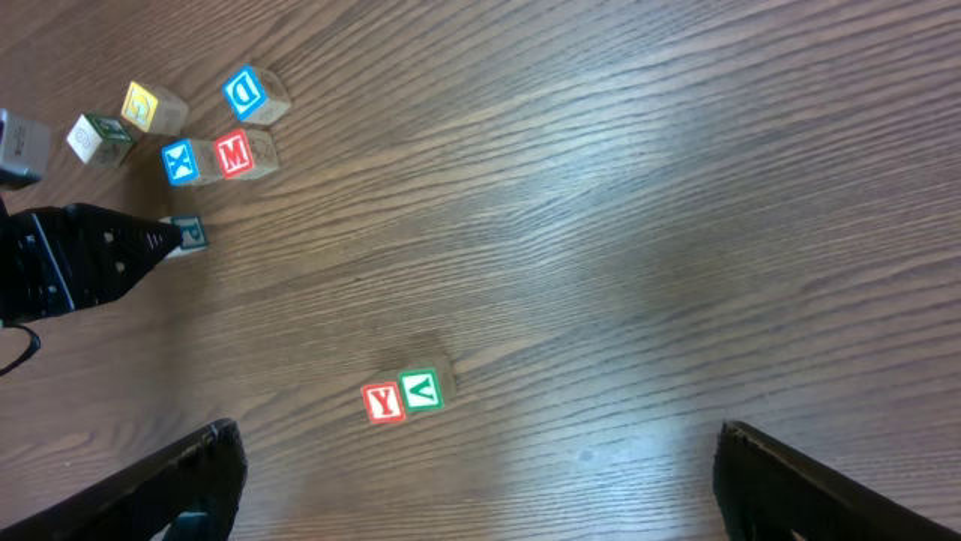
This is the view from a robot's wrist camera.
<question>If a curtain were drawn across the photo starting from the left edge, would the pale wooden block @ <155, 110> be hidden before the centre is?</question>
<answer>Yes.</answer>
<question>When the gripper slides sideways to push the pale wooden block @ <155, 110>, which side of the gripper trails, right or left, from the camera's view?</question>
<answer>Right.</answer>
